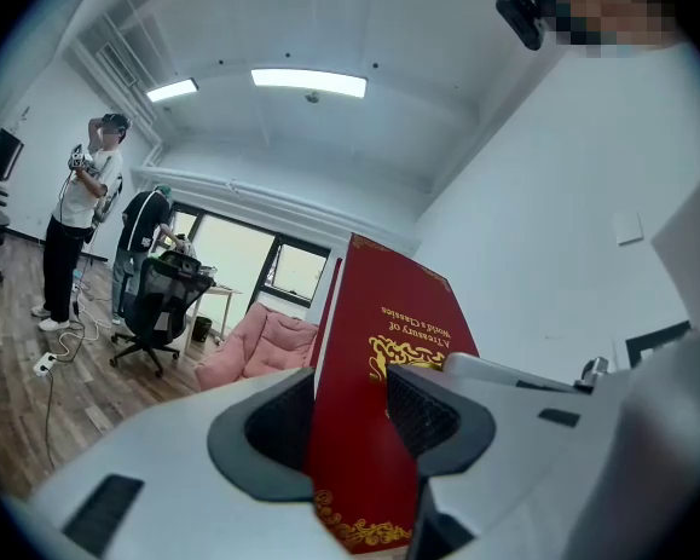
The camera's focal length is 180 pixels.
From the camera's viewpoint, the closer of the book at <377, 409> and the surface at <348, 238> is the book at <377, 409>.
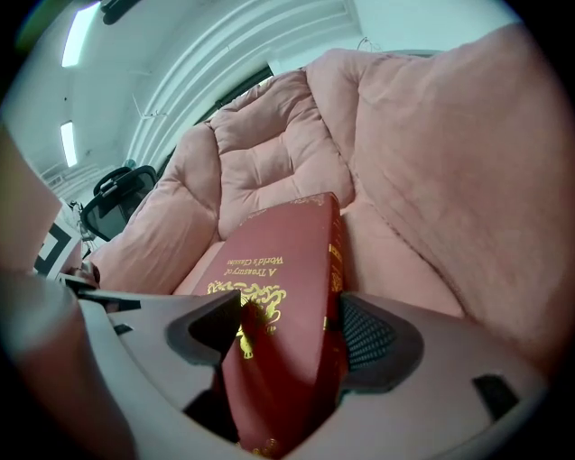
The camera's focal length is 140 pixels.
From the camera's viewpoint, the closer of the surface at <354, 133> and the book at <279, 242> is the book at <279, 242>.
